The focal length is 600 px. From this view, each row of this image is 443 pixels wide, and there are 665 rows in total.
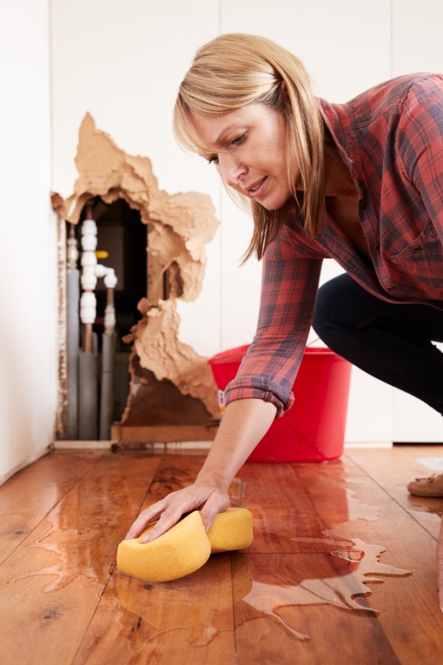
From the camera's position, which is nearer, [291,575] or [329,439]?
[291,575]

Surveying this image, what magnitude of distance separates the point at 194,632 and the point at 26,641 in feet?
0.77

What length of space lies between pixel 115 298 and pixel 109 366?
758 millimetres

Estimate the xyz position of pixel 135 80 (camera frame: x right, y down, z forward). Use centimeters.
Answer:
(-36, -105, 249)

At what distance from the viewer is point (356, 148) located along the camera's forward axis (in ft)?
3.59

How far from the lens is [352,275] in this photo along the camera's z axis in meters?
1.28

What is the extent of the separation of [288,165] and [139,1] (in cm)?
182

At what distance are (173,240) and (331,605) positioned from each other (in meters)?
1.84

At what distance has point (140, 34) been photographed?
2.48 meters

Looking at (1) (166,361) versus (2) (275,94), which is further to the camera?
(1) (166,361)

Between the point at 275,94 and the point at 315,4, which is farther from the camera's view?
the point at 315,4

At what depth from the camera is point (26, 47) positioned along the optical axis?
2.10 meters

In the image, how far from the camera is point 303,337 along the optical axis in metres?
1.38

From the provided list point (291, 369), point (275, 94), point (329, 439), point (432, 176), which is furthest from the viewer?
point (329, 439)

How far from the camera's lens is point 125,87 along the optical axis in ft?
8.16

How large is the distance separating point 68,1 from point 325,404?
6.35 ft

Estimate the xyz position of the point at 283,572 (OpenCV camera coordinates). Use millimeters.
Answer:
(112, 435, 1084)

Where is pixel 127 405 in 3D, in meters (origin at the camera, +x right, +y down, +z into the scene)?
(-0.40, 0.31, 2.52)

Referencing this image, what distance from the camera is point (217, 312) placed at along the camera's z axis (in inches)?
98.1

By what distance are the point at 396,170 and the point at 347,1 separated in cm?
188

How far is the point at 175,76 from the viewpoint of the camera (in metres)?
2.49

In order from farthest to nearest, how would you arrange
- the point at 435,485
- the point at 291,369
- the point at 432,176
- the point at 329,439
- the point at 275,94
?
the point at 329,439
the point at 435,485
the point at 291,369
the point at 275,94
the point at 432,176

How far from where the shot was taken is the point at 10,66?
1932 mm
